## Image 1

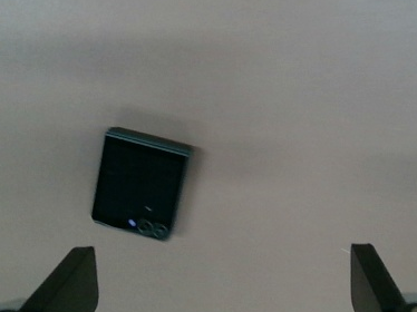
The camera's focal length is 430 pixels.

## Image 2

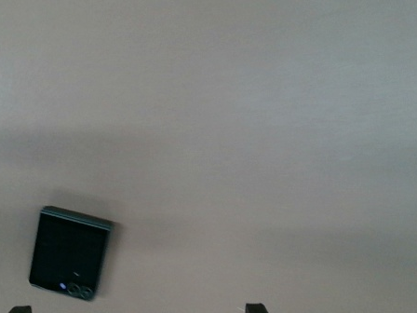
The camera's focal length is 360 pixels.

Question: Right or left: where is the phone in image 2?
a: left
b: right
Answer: a: left

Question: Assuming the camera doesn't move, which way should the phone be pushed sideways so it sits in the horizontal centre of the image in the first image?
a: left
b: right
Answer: b: right

